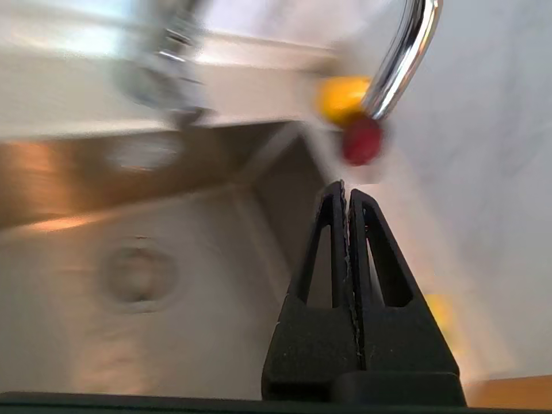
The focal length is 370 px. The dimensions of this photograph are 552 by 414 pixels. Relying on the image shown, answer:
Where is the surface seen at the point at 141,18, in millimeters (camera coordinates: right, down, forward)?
(-137, -193, 395)

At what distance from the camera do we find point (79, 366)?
491 mm

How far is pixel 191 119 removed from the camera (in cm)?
45.1

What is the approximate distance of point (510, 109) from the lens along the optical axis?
0.502 metres

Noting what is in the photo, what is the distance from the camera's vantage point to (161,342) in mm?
560

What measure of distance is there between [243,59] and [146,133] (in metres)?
0.188

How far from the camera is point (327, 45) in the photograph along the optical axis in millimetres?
589

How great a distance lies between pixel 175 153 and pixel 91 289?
229 mm

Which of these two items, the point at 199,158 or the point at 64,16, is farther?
the point at 199,158

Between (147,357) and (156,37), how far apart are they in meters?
0.419

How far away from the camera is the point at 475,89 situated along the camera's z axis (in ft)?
1.744

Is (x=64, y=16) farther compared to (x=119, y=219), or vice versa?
(x=119, y=219)

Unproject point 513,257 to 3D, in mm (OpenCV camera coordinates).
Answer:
(361, 78, 534)

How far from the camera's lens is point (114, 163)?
1.552ft

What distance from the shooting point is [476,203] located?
0.560 m

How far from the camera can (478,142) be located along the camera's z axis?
1.780 ft

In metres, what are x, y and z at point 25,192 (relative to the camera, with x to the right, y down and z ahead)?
(-0.286, -0.016, 0.451)

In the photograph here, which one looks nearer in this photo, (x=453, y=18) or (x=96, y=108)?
(x=96, y=108)

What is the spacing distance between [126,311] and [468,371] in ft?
1.731

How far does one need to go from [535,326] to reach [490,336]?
0.067 m

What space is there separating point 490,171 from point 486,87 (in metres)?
0.124
